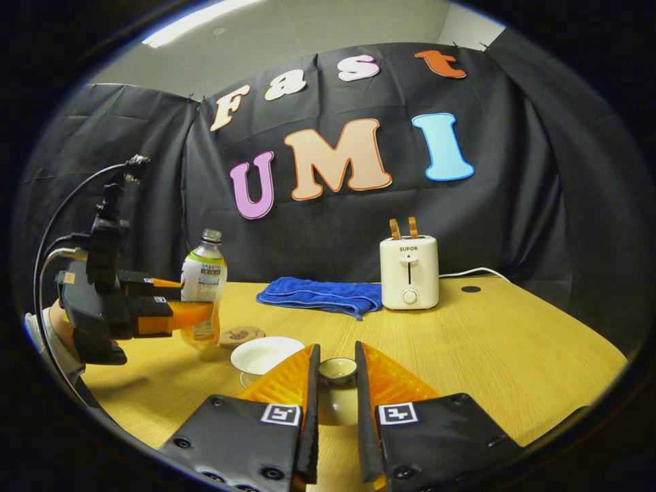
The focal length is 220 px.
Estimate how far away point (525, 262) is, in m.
0.504
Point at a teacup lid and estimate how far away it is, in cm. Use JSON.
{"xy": [337, 369], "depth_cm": 11.7}
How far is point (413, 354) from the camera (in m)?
0.269
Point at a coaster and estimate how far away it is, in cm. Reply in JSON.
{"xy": [240, 337], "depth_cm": 34.0}
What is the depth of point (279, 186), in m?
0.842
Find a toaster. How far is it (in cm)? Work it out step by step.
Location: (408, 271)
Endpoints: (380, 264), (439, 262)
Apparent span = sqrt((439 - 380)^2 + (264 - 262)^2) = 59 px
Real span: about 12.3 cm
Depth = focal length * real span / apparent span = 220 * 12.3 / 59 = 45.9 cm
